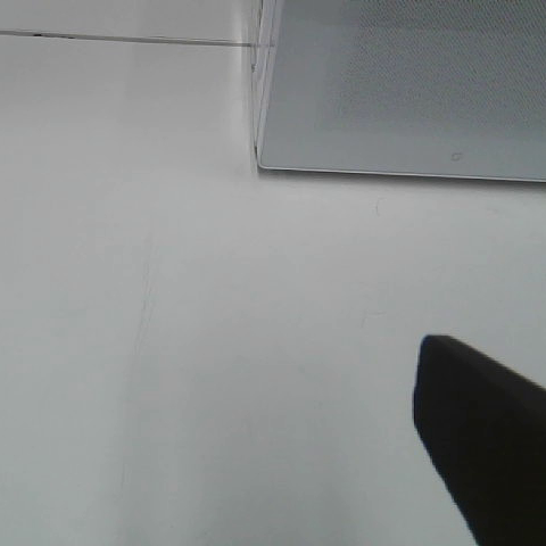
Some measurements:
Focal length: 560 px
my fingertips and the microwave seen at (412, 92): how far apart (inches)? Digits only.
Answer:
16.2
